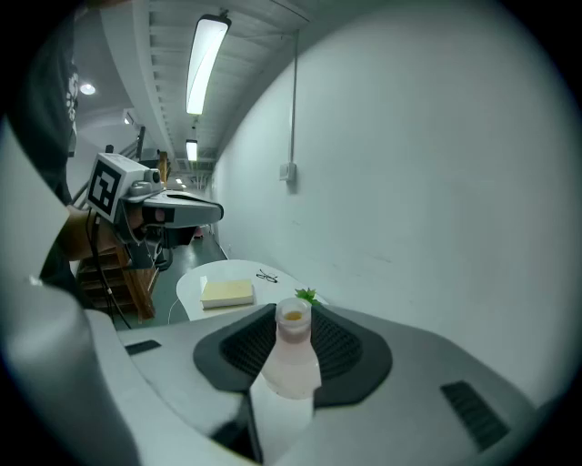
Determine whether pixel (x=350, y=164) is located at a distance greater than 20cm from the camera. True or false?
True

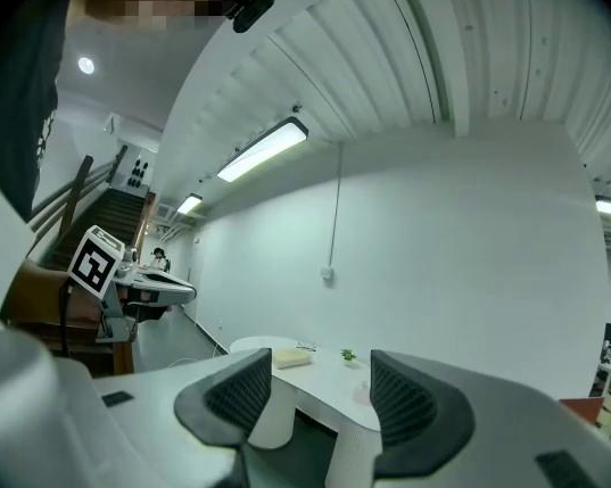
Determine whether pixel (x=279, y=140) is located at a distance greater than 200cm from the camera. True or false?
False

